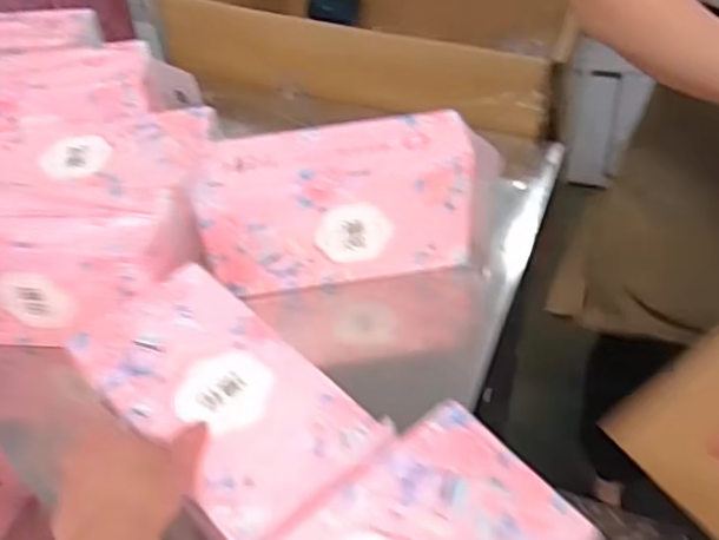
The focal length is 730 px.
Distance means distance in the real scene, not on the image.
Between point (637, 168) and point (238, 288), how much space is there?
0.431m

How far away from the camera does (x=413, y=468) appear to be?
0.487 m

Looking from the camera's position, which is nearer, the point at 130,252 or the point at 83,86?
the point at 130,252

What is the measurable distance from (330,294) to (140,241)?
0.215 meters

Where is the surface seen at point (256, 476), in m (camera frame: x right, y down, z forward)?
(-0.069, 0.139, 0.493)

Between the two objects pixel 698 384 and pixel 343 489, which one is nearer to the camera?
pixel 343 489

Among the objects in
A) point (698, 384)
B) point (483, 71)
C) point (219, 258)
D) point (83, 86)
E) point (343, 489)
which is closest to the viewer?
point (343, 489)

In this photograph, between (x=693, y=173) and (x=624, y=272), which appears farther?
(x=624, y=272)

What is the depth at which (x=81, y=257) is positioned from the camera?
2.033 ft

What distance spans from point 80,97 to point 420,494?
22.47 inches

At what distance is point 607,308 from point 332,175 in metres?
0.409

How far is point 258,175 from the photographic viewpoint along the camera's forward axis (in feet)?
2.174

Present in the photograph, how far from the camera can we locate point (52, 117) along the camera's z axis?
0.791 meters

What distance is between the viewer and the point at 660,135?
2.405 feet

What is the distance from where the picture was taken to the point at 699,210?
726 millimetres

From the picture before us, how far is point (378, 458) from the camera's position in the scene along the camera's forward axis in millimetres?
493

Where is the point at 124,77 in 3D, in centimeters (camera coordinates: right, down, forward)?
(-25.3, -20.7, 78.8)

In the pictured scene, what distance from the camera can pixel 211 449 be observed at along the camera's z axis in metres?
0.514

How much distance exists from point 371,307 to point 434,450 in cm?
28.1

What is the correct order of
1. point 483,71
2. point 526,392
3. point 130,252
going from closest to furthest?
1. point 130,252
2. point 483,71
3. point 526,392

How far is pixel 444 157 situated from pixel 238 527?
0.358 metres

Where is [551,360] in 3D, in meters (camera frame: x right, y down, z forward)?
(0.340, 0.160, 1.303)

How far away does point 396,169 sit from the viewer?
654mm
